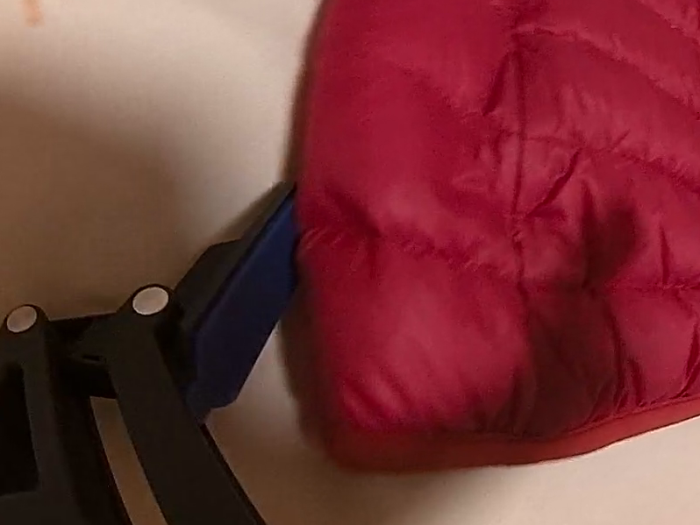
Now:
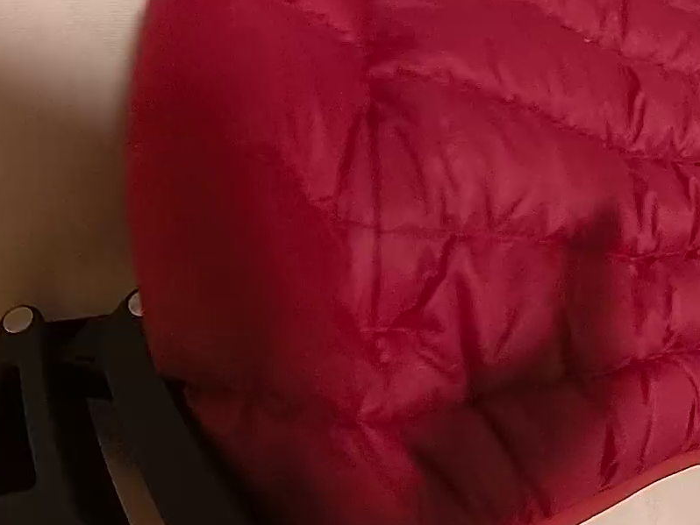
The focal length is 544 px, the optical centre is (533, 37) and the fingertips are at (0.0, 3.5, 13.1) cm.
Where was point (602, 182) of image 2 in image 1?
[687, 134]
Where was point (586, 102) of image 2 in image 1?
[673, 73]
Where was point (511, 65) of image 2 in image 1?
[619, 35]
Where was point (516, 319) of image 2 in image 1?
[626, 221]
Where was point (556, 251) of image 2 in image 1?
[655, 176]
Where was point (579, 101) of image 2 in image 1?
[668, 71]
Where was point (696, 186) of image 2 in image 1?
out of view
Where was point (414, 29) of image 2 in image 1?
[547, 1]
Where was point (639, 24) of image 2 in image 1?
out of view
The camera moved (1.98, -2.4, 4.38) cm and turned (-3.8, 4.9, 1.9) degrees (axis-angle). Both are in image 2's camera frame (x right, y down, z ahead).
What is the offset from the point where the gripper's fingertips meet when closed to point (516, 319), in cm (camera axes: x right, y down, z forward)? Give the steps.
In image 1: (626, 221)
Lens distortion: too large to triangulate
Depth ~ 10.4 cm
Right of the camera ~ -0.4 cm
Down from the camera ~ 6.0 cm
Offset = (right, down, depth) - fingertips = (-0.4, 6.0, 10.4) - (0.0, 3.5, 13.1) = (-0.4, 2.5, -2.7) cm
Between the fingers? maybe
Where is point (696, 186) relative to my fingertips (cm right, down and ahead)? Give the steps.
In image 1: out of view, so can't triangulate
Depth ~ 16.3 cm
Right of the camera ~ 5.2 cm
Down from the camera ~ 4.7 cm
Offset = (right, down, depth) - fingertips = (5.2, 4.7, 16.3) - (0.0, 3.5, 13.1) = (5.2, 1.2, 3.2) cm
Between the fingers? no
